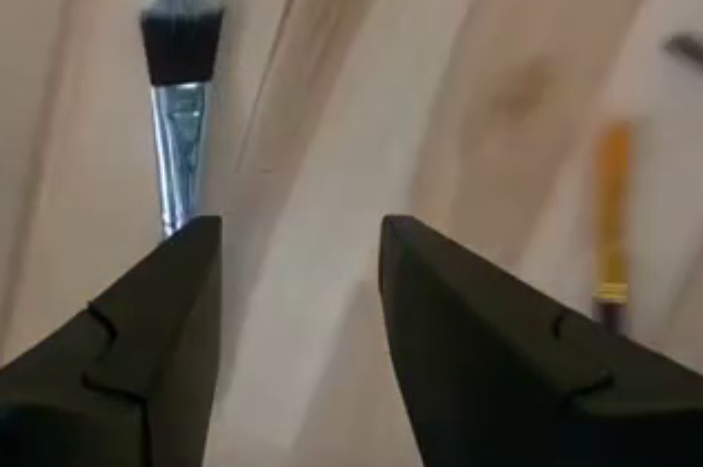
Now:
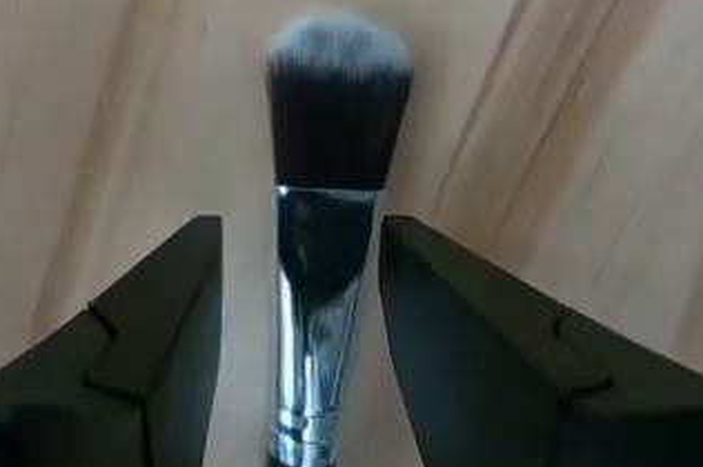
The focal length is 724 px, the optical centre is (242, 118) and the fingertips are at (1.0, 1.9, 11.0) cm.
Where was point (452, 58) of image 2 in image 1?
out of view
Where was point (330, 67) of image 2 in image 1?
[170, 16]
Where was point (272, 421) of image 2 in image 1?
[159, 218]
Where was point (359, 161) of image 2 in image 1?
[197, 67]
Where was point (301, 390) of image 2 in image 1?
[171, 205]
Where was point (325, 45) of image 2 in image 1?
[168, 3]
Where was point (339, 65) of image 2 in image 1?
[175, 15]
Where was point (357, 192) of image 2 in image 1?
[196, 83]
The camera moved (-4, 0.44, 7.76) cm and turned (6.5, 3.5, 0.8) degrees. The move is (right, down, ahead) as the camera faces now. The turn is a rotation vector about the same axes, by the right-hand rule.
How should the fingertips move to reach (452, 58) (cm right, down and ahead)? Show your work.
Match in image 1: out of view, so can't triangulate
Estimated depth: about 11.1 cm
Right of the camera = (x - centre x) * depth / focal length = (452 - 242) * 11.1 / 724 = 3.2 cm
Down from the camera = (y - centre y) * depth / focal length = (58 - 118) * 11.1 / 724 = -0.9 cm
From the fingertips = (right, down, depth) - fingertips = (3.2, -0.9, 11.1) - (1.0, 1.9, 11.0) = (2.2, -2.8, 0.1) cm
Would the fingertips close on that exact spot? no
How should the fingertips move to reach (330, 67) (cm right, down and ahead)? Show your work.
Match in image 1: (170, 16)
Lens distortion: small
Without the rotation = (170, 16) rotated by (-6.5, -3.5, -0.8) degrees = (125, 100)
Parallax in x = 125 - 330 = -205 px
Pixels from centre = 125 - 242 = -117 px
Depth = (focal length * move right - pixels from centre * move ahead) / parallax = (724 * (-4) - (-117) * 7.76) / (-205) = (-2896 - (-907.92)) / (-205) = -1988.08 / (-205) = 9.7 cm
Right of the camera = (x - centre x) * depth / focal length = (330 - 242) * 9.7 / 724 = 1.2 cm
Down from the camera = (y - centre y) * depth / focal length = (67 - 118) * 9.7 / 724 = -0.7 cm
From the fingertips = (right, down, depth) - fingertips = (1.2, -0.7, 9.7) - (1.0, 1.9, 11.0) = (0.2, -2.6, -1.3) cm
Would the fingertips close on that exact spot? no
